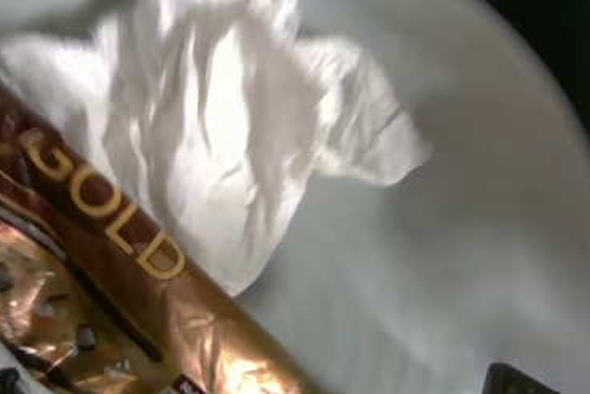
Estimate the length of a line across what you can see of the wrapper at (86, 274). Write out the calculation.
True size: about 3.2 cm
Opposite edges: (14, 356), (140, 214)
Apparent size = sqrt((140 - 14)^2 + (356 - 214)^2) = 190 px
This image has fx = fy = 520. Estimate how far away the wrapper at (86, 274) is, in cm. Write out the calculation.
Distance from the camera = focal length * true size / apparent size = 520 * 3.2 / 190 = 8.8 cm
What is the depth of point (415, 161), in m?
0.136
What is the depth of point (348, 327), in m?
0.137
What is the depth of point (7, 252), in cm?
8.5
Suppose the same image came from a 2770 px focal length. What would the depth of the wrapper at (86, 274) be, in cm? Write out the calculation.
Distance from the camera = focal length * true size / apparent size = 2770 * 3.2 / 190 = 46.7 cm
